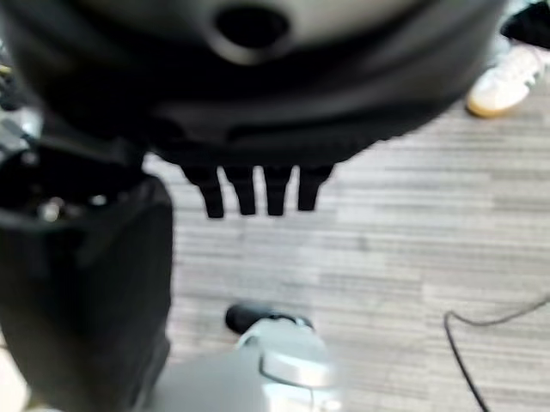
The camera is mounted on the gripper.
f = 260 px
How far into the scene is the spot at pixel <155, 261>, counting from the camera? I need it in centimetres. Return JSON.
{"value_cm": 7.6}
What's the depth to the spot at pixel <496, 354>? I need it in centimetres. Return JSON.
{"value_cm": 45.1}
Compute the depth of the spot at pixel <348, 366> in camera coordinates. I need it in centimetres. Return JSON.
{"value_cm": 48.1}
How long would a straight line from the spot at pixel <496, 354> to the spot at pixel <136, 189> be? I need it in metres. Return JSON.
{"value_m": 0.631}
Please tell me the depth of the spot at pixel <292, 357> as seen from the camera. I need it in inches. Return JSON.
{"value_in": 9.9}
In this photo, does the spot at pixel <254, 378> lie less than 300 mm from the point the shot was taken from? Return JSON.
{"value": true}
